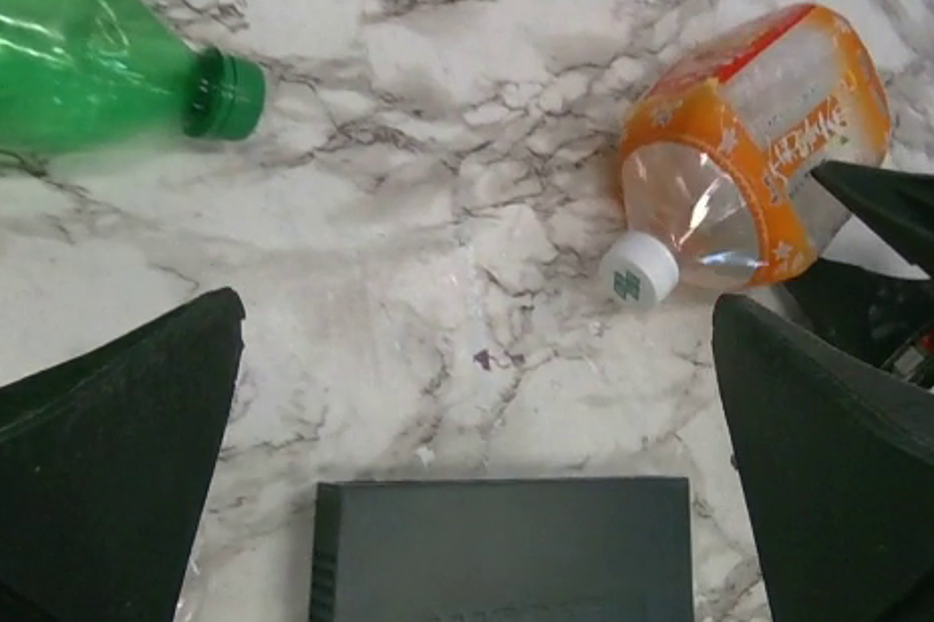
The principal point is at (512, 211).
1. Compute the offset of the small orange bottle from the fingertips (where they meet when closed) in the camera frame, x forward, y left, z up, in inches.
8.4, -5.0, 2.8
